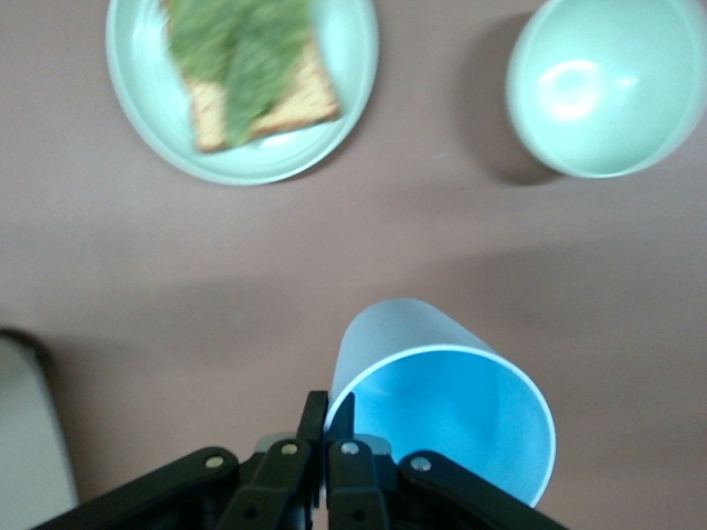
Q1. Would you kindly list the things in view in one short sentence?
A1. There is a blue cup, a mint-green bowl, a mint-green plate with bread and a leafy green topping, a black gripper and a pale object at the left edge.

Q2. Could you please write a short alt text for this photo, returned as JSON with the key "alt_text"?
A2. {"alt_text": "A black gripper at the rim of a light-blue cup on a table, with a mint-green bowl and a plate of bread topped with lettuce nearby."}

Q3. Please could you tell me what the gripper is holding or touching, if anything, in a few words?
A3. The rim of a light-blue cup

Q4. Say whether the empty light-blue cup located at 441,414 is located less than 0.27 m from the camera that shot this. Answer yes or no.
A4. yes

Q5. quick check: the spot at pixel 285,41 or the spot at pixel 626,203 closer to cam?
A5. the spot at pixel 285,41

Q6. How far off is the spot at pixel 339,117 from whoever took this picture? Measure in meters.
A6. about 0.340 m

